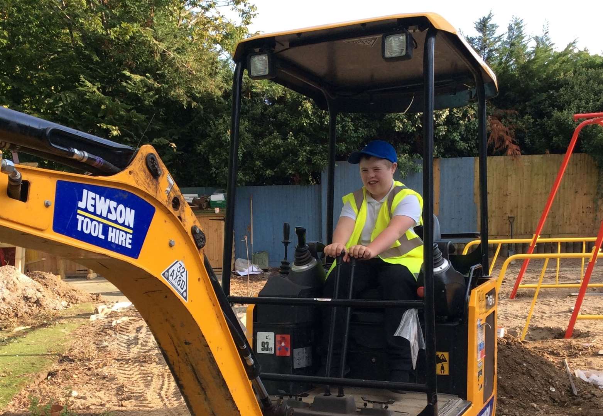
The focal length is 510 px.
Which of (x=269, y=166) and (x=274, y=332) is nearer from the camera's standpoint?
(x=274, y=332)

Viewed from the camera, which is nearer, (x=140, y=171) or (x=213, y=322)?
(x=140, y=171)

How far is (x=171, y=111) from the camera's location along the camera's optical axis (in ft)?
50.0

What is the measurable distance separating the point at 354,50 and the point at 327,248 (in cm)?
125

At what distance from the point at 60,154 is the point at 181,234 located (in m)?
0.50

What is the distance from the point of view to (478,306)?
2973mm

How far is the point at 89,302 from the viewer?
9.41 metres

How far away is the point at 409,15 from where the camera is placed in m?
2.42

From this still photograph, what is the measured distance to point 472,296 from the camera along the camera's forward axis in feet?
9.57

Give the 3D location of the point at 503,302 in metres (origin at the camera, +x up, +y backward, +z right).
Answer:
(-1.55, -8.41, 3.30)

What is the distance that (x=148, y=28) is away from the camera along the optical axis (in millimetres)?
13750

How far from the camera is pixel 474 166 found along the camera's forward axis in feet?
43.8

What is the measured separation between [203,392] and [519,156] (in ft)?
43.0

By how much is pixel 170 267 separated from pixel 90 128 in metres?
13.5

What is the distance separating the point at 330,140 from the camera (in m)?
4.25

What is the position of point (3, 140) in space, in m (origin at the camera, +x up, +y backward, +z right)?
(0.18, -1.33, -0.77)

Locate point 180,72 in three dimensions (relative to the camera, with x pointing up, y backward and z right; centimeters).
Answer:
(369, -1398, -329)

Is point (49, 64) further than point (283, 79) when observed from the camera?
Yes

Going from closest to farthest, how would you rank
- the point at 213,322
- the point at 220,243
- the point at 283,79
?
1. the point at 213,322
2. the point at 283,79
3. the point at 220,243

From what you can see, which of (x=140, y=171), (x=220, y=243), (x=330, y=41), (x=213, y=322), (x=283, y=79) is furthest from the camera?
(x=220, y=243)

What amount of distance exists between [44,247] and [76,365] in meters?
4.95

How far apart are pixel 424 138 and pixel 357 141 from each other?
1083 cm

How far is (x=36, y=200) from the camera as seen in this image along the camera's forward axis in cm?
131
